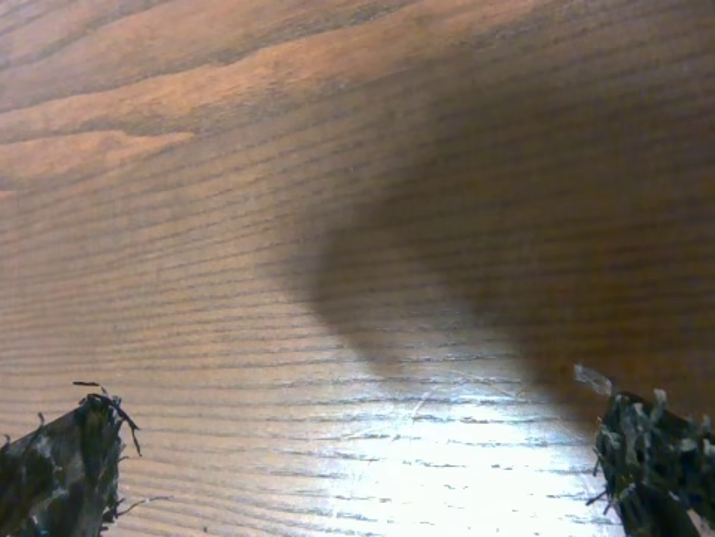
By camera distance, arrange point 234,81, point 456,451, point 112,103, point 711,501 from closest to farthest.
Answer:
point 711,501 → point 456,451 → point 234,81 → point 112,103

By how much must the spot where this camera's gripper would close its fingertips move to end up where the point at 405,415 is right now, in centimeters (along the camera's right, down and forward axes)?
(1.5, 0.4, 3.3)

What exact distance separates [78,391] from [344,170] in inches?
5.41

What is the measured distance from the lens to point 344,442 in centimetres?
13.6

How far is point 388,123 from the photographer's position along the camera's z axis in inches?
5.08

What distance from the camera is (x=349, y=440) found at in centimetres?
13.5

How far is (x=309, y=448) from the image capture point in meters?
0.141

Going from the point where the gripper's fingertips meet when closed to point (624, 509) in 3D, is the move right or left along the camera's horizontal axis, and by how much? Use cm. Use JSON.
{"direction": "right", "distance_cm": 4.7}

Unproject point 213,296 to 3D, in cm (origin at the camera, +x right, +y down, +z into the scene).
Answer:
(-4.6, 0.9, 15.5)

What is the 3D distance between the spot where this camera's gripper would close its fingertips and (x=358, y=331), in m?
0.042

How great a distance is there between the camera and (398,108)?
0.419 feet

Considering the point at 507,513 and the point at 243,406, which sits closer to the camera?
the point at 507,513

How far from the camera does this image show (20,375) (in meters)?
0.199

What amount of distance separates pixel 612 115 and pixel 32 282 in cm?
21.3

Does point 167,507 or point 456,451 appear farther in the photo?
point 167,507

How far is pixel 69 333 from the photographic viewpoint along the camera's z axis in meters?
0.185

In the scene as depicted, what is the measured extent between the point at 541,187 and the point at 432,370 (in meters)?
0.052

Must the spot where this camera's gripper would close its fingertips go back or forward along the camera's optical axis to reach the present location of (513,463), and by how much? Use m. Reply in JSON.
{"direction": "forward", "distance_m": 0.022}

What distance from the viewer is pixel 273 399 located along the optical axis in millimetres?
146

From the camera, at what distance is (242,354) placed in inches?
5.92

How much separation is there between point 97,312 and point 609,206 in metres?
0.171

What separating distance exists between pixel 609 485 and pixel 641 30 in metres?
0.093

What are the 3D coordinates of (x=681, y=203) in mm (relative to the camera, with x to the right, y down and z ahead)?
(68, -14, 102)

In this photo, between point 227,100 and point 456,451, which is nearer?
point 456,451

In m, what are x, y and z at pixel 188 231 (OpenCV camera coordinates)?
(-0.056, -0.012, 0.159)

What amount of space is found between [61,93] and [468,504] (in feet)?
0.665

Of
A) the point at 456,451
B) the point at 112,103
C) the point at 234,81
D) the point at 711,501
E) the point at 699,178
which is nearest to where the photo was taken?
the point at 711,501
